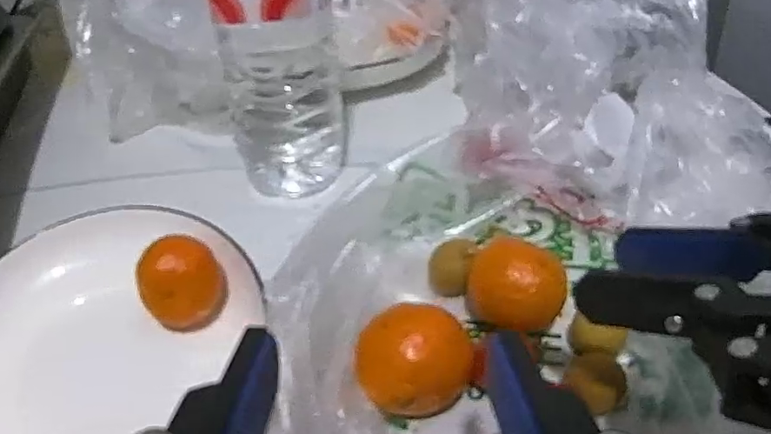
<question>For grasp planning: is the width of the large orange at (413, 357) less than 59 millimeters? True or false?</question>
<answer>True</answer>
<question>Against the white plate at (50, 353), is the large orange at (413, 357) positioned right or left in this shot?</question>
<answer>Right</answer>
